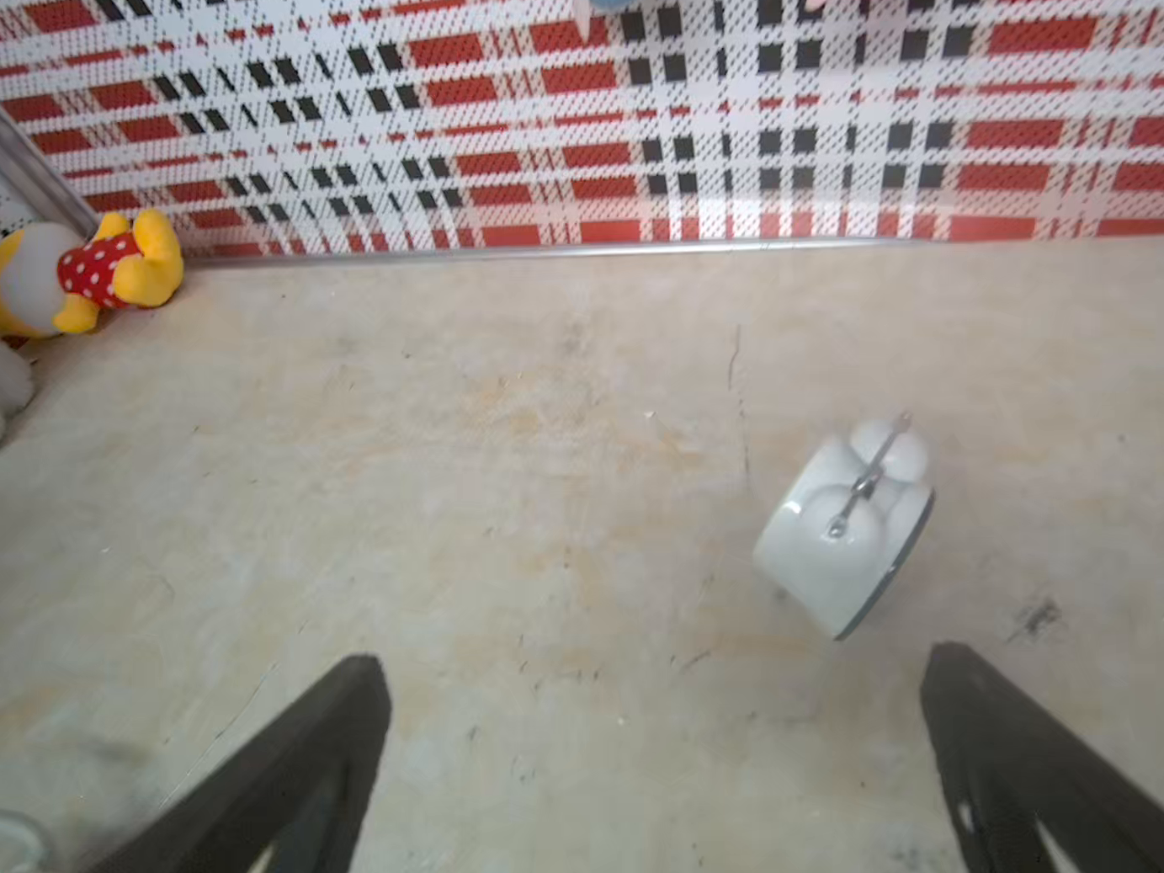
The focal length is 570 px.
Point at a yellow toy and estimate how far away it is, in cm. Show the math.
Position in the image: (46, 281)
Endpoints: (70, 229), (85, 331)
Size in pixels = √((85 - 70)² + (331 - 229)²) = 103 px
True size ≈ 10.9 cm
Depth = focal length × true size / size in pixels = 570 × 10.9 / 103 = 60.3 cm
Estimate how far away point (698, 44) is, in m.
0.475
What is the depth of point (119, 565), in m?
0.384
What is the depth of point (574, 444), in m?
0.399
